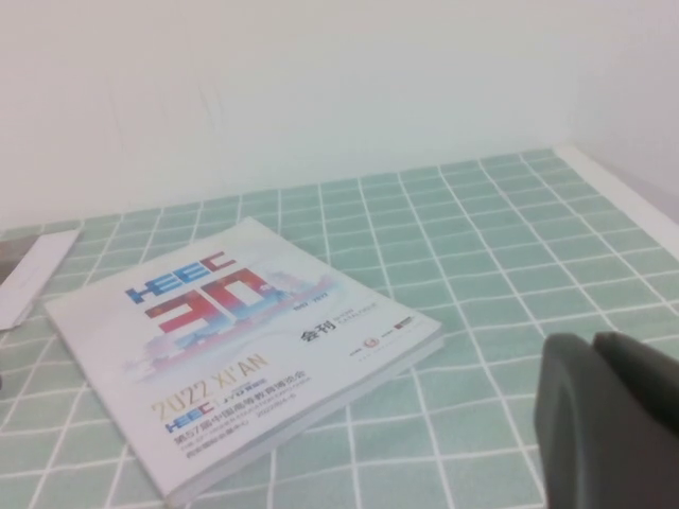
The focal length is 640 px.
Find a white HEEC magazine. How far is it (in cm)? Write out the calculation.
Location: (233, 339)
Endpoints: (107, 409), (336, 269)
Size in the image = sqrt((336 - 107)^2 + (409 - 269)^2) = 268 px
Physical size: about 21.0 cm
Depth = focal length * physical size / size in the image = 640 * 21.0 / 268 = 50.1 cm
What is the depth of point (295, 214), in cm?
69.0
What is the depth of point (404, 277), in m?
0.542
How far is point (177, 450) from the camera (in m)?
0.379
